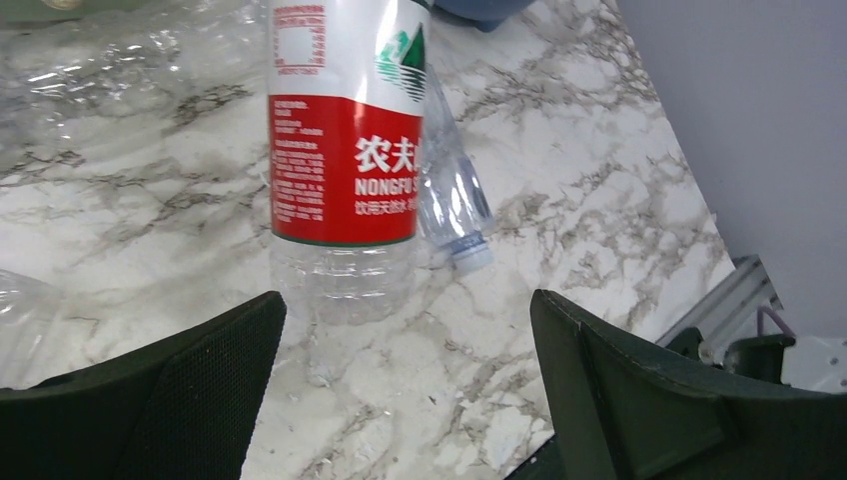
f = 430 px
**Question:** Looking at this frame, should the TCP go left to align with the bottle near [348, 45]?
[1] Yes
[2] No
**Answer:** 1

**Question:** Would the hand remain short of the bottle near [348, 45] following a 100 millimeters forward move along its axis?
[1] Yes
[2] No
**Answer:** 2

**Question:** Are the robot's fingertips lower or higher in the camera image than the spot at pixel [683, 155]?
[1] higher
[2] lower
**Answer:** 2

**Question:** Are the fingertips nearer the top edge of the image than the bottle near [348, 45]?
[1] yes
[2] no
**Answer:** 2

